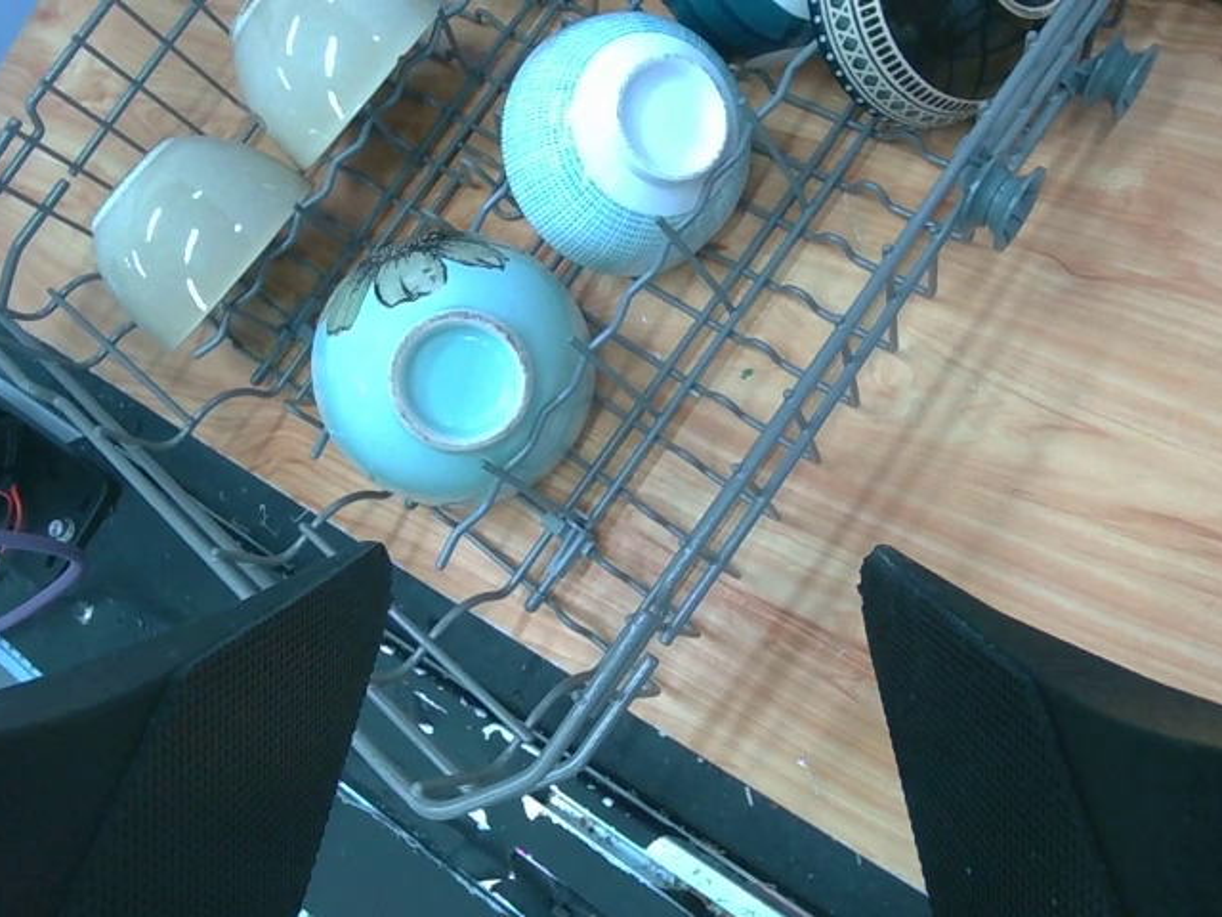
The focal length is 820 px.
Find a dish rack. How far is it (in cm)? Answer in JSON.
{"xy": [440, 190], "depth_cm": 45.3}
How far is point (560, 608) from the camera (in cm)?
36.7
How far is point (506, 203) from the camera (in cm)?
43.7
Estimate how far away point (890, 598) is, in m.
0.13
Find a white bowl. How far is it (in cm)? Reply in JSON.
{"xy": [188, 220], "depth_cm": 38.1}
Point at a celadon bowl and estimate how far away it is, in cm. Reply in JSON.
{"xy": [451, 325], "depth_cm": 30.1}
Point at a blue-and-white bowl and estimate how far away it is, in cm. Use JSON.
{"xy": [625, 134], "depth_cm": 31.1}
